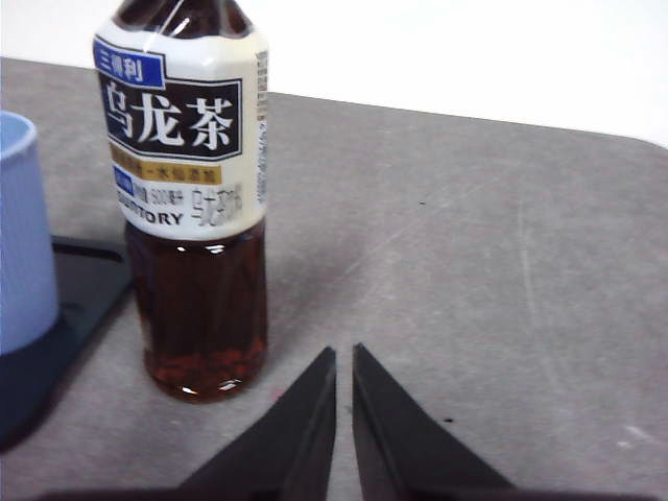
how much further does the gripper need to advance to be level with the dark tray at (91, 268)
183 mm

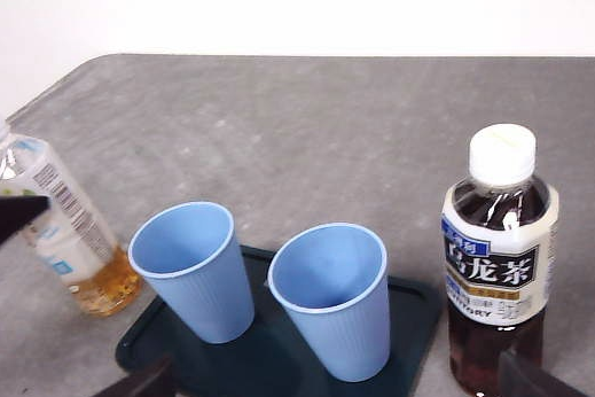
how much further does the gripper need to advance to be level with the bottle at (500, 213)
144 mm

